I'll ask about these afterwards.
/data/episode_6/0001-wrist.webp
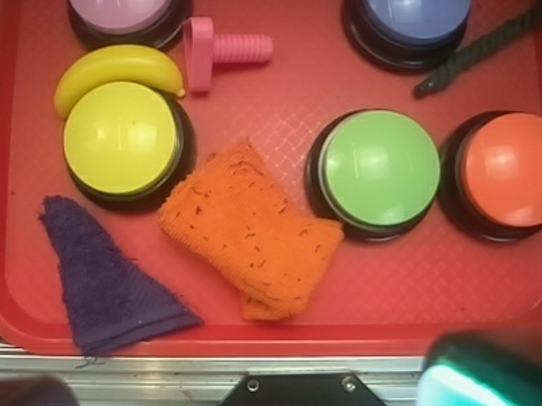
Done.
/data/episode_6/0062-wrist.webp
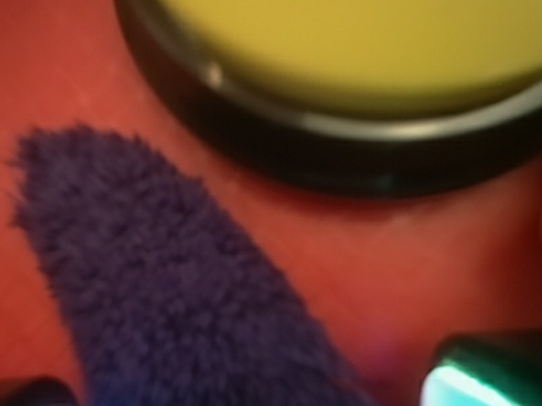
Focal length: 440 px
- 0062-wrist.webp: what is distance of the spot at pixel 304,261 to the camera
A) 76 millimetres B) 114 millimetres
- A)
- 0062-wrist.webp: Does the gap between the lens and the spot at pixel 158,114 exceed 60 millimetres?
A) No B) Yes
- B)
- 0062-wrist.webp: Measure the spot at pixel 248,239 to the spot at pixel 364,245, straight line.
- 20 millimetres
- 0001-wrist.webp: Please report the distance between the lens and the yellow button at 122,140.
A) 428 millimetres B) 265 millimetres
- B)
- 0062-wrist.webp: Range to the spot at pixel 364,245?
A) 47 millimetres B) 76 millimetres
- B)
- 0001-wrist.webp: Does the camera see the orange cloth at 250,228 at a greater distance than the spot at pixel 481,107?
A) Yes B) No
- B)
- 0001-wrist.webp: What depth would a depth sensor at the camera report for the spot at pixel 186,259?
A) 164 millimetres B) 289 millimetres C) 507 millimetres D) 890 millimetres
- B)
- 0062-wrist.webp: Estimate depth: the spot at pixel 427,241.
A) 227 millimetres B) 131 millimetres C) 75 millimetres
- C)
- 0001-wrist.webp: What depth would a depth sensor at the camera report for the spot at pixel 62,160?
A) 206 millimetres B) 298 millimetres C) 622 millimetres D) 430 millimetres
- B)
